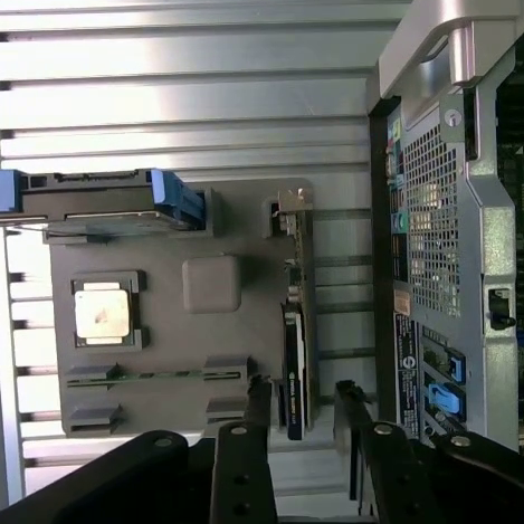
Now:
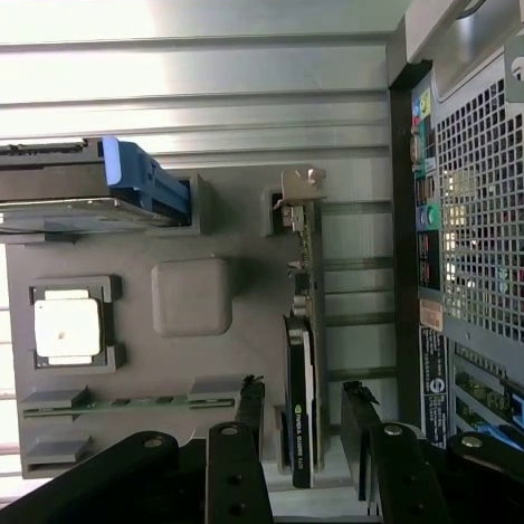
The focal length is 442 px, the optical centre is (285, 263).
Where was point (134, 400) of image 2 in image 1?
[157, 374]
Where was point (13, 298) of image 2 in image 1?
[57, 290]
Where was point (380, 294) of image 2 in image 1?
[362, 286]
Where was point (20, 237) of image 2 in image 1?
[65, 239]
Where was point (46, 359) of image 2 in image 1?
[84, 339]
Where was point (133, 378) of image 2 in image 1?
[156, 356]
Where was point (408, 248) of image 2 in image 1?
[384, 248]
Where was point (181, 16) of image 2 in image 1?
[195, 54]
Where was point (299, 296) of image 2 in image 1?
[293, 286]
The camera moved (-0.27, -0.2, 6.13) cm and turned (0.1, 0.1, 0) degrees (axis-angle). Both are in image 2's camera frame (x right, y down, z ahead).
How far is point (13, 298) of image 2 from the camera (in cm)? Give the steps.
In image 1: (57, 290)
Lens distortion: small
Without the rotation = (57, 290) rotated by (-0.1, -0.1, 0) degrees = (56, 291)
Disparity in x = 56 − 13 = 43 px
Pixels from centre = 56 − 285 = -229 px
Depth = (focal length × move right − pixels from centre × move ahead) ÷ disparity = (442 × (-0.27) − (-229) × 6.13) ÷ 43 = (-119.34 − (-1403.77)) ÷ 43 = 1284.43 ÷ 43 = 29.9 cm
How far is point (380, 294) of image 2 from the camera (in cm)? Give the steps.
In image 1: (362, 286)
Lens distortion: small
Without the rotation = (362, 286) rotated by (-0.1, -0.1, 0) degrees = (361, 287)
Disparity in x = 361 − 380 = -19 px
Pixels from centre = 361 − 285 = 76 px
Depth = (focal length × move right − pixels from centre × move ahead) ÷ disparity = (442 × (-0.27) − 76 × 6.13) ÷ (-19) = (-119.34 − 465.88) ÷ (-19) = -585.22 ÷ (-19) = 30.8 cm
